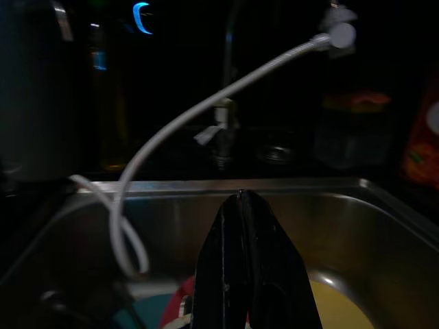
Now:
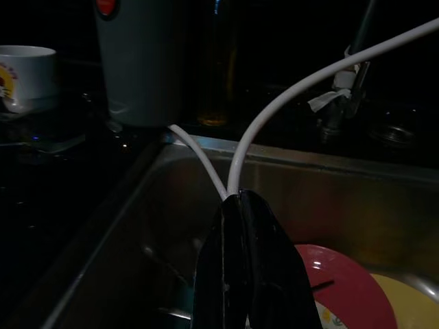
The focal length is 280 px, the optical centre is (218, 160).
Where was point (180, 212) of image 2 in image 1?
[92, 258]
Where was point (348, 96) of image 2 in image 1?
[225, 128]
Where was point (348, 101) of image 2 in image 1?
[226, 132]
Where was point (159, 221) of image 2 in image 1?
[67, 272]
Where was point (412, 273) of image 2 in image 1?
[315, 269]
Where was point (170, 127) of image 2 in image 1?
[70, 177]
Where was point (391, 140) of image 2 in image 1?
[274, 160]
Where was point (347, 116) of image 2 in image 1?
[229, 145]
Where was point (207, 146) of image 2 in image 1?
[110, 189]
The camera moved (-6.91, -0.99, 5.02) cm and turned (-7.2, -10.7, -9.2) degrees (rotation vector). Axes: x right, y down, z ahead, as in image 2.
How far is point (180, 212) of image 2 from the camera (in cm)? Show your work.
Match in image 1: (92, 258)
Lens distortion: small
With the camera's turn undone = (92, 258) rotated by (7.2, 10.7, 9.2) degrees = (143, 200)
Parallax in x = 143 - 180 = -37 px
Pixels from centre = 143 - 218 = -75 px
Depth = (focal length * move right - pixels from centre * move ahead) / parallax = (280 * (-6.91) - (-75) * 5.02) / (-37) = (-1934.8 - (-376.5)) / (-37) = -1558.3 / (-37) = 42.1 cm
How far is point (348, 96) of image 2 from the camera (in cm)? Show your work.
Match in image 1: (225, 128)
Lens distortion: small
With the camera's turn undone = (225, 128) rotated by (7.2, 10.7, 9.2) degrees = (287, 96)
Parallax in x = 287 - 348 = -61 px
Pixels from centre = 287 - 218 = 69 px
Depth = (focal length * move right - pixels from centre * move ahead) / parallax = (280 * (-6.91) - 69 * 5.02) / (-61) = (-1934.8 - 346.38) / (-61) = -2281.18 / (-61) = 37.4 cm
